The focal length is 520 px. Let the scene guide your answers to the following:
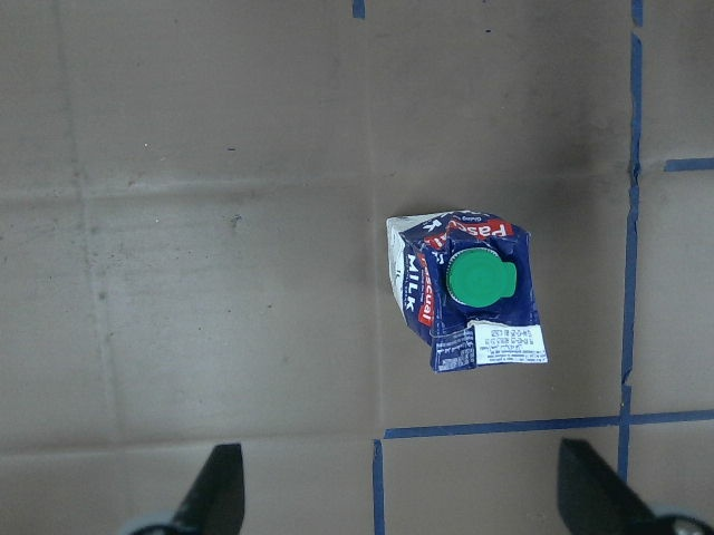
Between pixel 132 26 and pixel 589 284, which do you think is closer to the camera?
pixel 132 26

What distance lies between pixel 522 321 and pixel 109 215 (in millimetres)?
359

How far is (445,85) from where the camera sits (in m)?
0.440

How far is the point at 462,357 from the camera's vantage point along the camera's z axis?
11.25 inches

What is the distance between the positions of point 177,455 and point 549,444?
0.355m

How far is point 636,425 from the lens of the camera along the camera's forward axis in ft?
1.632

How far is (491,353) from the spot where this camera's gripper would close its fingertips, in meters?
0.138

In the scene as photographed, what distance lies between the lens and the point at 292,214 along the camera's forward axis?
1.495 ft

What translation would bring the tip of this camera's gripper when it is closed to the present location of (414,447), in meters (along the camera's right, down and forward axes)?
(0.041, 0.113, 0.335)

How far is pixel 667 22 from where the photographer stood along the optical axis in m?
0.436

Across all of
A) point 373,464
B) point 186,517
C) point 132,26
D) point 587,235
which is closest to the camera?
point 186,517

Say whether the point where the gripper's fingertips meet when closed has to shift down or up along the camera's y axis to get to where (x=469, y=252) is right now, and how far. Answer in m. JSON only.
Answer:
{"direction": "up", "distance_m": 0.067}

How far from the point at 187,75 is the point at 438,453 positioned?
410mm

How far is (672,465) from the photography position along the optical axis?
0.506 metres

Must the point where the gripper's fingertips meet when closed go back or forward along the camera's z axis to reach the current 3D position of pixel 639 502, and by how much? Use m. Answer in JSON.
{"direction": "back", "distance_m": 0.048}

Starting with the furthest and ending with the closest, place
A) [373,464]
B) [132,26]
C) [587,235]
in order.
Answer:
[373,464], [587,235], [132,26]

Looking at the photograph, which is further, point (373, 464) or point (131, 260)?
point (373, 464)

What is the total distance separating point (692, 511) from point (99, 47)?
70.2cm

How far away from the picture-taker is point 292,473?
0.497 meters

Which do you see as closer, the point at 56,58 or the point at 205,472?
the point at 205,472

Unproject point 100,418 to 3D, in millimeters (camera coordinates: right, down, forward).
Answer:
(-240, 139, 482)

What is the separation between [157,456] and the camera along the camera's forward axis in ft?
1.607

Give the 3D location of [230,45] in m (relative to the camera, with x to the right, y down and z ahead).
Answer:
(-0.107, -0.187, 0.431)

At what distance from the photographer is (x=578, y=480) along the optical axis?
13.2cm

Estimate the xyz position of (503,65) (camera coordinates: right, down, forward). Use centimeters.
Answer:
(12.3, -17.3, 43.9)

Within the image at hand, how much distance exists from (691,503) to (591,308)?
234 millimetres

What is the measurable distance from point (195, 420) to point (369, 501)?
0.605 ft
